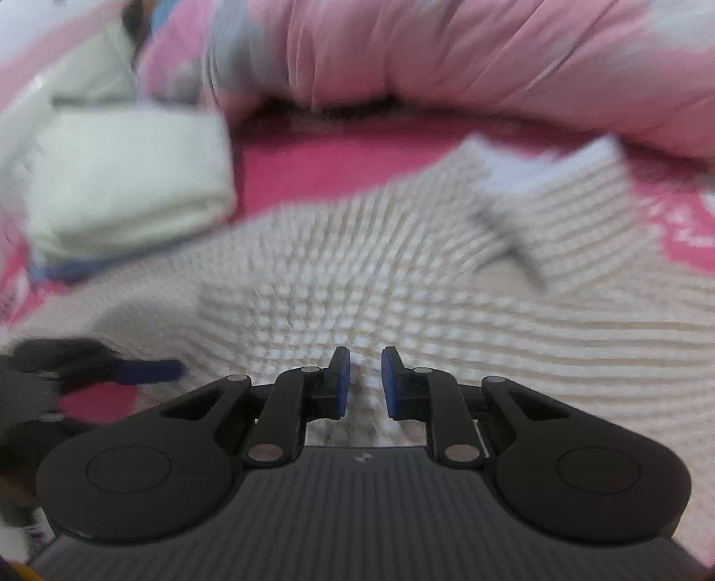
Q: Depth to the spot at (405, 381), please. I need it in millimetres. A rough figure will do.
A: ~104 mm
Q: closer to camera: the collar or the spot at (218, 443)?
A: The spot at (218, 443)
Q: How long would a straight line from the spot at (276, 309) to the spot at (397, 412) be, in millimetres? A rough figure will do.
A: ~153 mm
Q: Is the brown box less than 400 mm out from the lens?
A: Not in frame
